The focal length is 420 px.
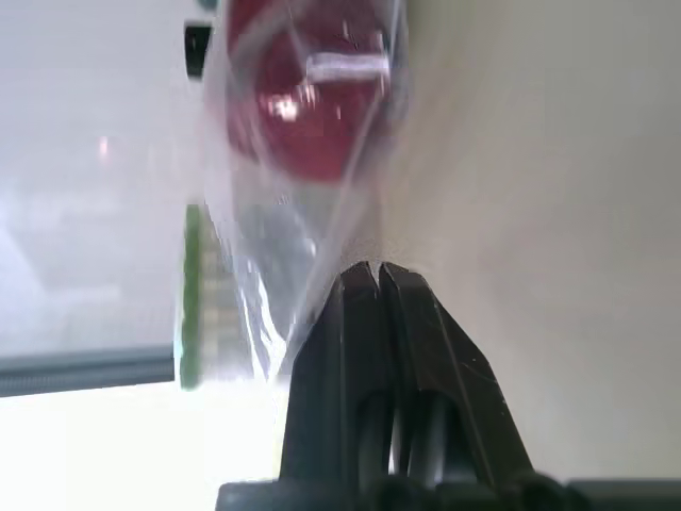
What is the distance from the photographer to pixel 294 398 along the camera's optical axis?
62 millimetres

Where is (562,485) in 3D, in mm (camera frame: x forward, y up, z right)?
(51, -28, 27)

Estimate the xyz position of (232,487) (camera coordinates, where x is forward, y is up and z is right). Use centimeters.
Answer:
(5.1, -2.8, -1.3)

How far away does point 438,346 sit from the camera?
67 mm

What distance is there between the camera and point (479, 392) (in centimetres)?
6.3

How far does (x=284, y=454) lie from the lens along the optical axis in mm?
58

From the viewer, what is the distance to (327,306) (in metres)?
0.075

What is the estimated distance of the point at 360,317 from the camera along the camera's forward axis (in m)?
0.070

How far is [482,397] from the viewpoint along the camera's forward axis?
0.207 ft

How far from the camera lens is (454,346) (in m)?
0.068

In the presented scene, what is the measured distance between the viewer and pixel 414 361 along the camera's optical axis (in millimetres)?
64
